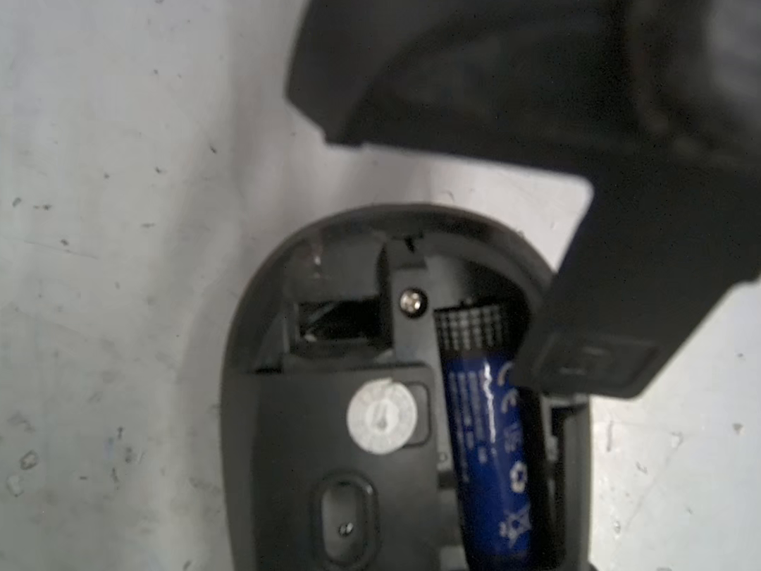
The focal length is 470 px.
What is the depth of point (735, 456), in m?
0.106
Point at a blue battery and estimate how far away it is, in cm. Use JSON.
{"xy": [483, 398], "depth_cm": 6.6}
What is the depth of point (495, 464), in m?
0.066
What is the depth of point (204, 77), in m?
0.103
